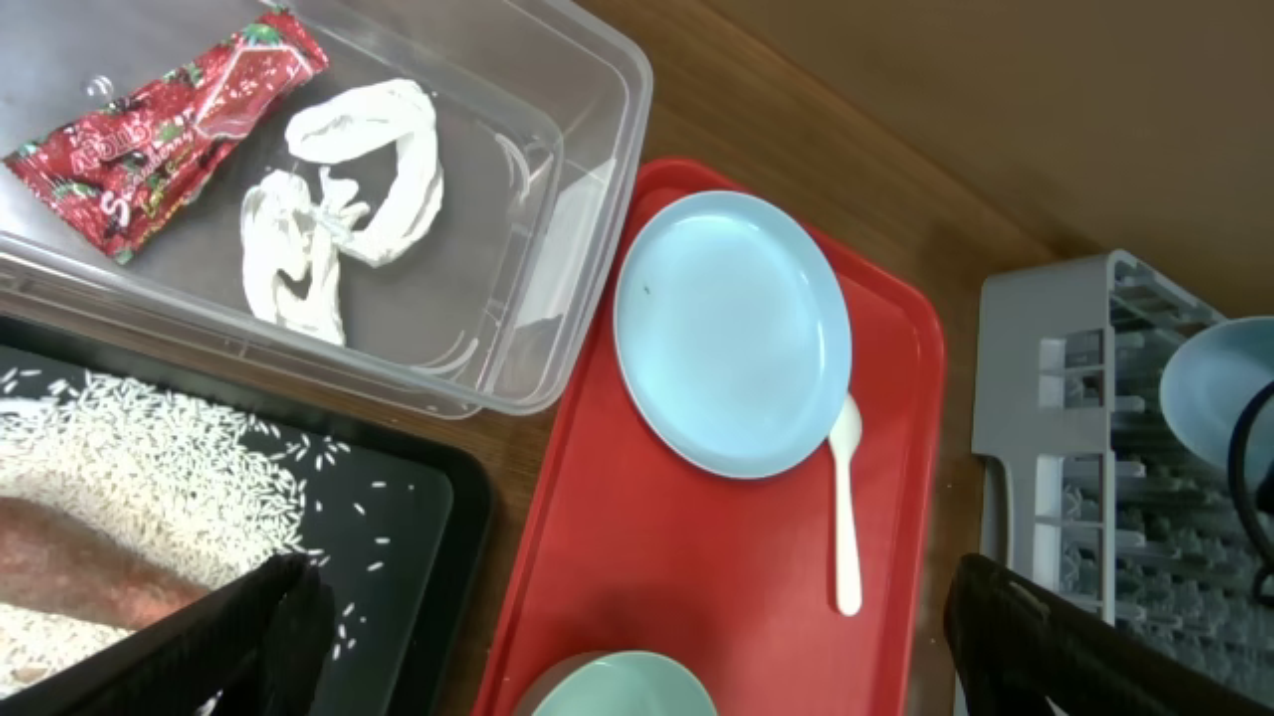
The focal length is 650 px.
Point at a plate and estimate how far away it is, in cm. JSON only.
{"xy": [731, 317], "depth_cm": 42.9}
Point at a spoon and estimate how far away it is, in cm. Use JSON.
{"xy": [847, 430], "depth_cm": 45.9}
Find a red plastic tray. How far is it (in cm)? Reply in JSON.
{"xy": [673, 557], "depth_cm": 38.7}
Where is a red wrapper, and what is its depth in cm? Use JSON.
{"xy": [122, 166], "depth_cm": 27.4}
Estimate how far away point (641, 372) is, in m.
0.390
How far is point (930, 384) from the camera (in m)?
0.506
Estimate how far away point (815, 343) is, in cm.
45.6
